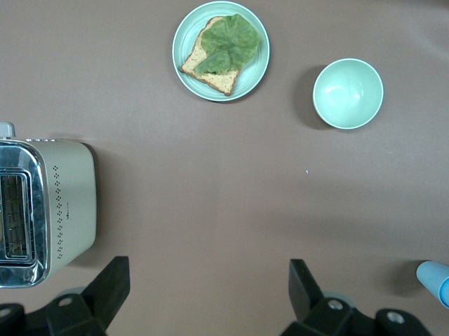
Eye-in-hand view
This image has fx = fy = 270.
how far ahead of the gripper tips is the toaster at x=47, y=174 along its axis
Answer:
11.6 inches.
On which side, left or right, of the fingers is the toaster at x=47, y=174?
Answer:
Left.
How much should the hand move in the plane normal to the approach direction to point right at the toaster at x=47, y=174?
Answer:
11.5 inches left; 1.2 inches up.
